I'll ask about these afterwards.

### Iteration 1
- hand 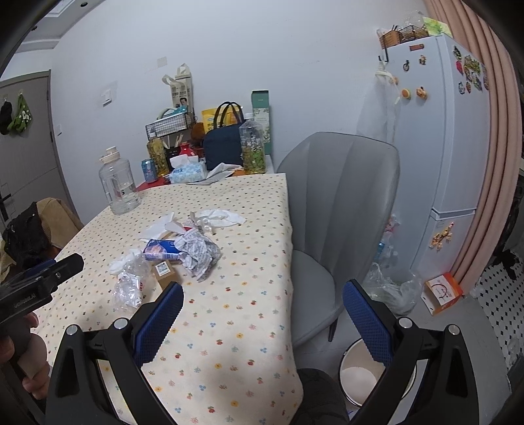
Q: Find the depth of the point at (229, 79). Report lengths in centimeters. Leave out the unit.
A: 88.8

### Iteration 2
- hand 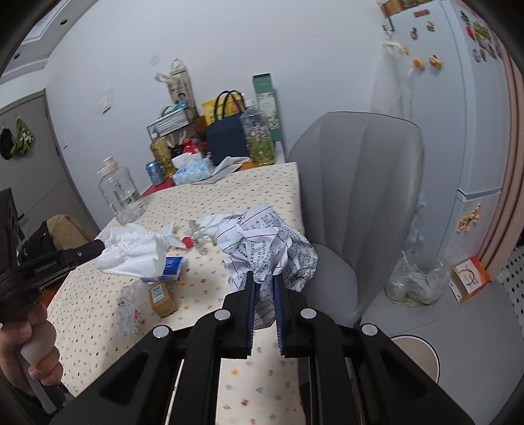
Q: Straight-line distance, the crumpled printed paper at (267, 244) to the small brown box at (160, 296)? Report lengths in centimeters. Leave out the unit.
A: 22.4

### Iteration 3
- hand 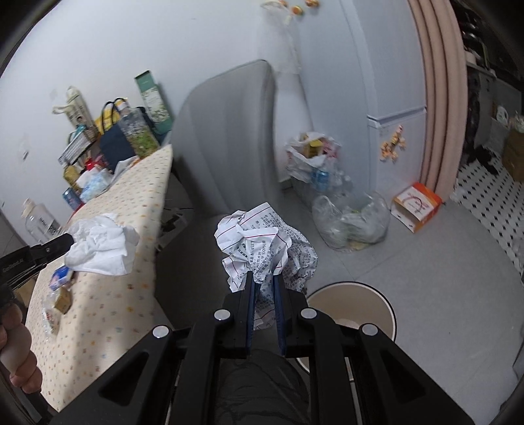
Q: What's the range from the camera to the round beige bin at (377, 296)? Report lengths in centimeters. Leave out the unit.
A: 38.8

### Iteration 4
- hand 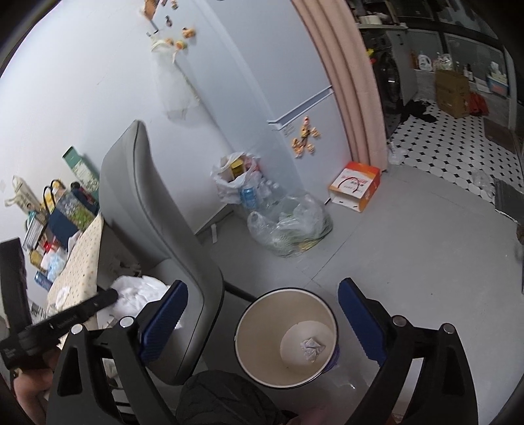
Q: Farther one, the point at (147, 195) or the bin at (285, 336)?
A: bin at (285, 336)
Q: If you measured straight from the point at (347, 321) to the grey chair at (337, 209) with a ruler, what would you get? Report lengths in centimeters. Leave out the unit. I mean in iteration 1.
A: 67.3
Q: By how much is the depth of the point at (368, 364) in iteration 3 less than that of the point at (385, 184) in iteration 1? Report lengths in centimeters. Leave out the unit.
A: 36.8
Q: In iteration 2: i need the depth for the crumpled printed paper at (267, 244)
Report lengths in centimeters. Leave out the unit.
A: 11.5
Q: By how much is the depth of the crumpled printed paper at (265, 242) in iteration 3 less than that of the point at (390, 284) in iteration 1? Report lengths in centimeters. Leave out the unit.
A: 73.1
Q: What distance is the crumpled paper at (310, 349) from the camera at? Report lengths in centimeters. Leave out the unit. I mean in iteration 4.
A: 50.9
